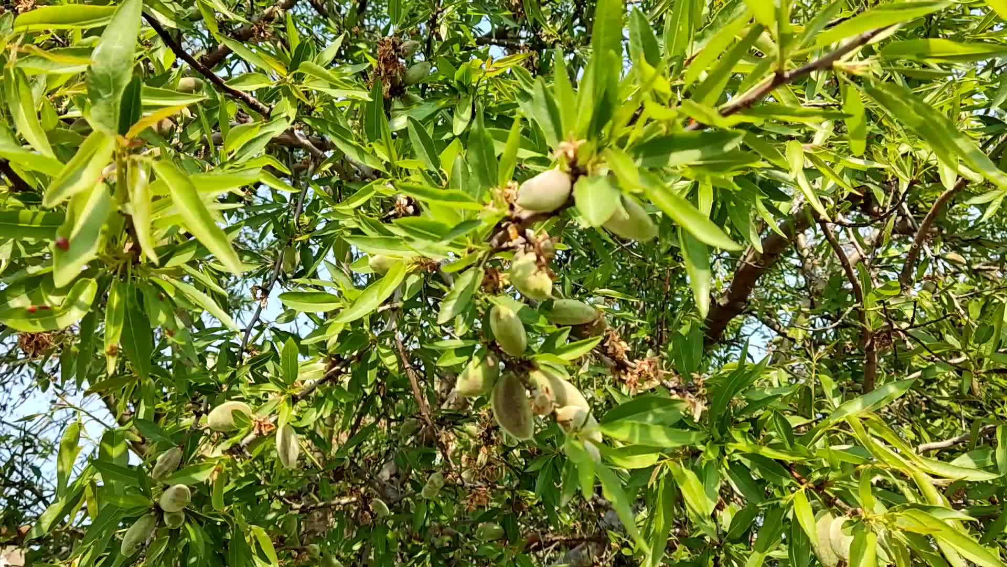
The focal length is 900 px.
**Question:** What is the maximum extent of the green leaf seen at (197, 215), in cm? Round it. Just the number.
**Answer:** 6

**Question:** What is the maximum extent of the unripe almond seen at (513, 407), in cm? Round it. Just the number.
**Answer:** 4

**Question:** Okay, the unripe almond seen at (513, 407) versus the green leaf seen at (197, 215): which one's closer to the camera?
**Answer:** green leaf

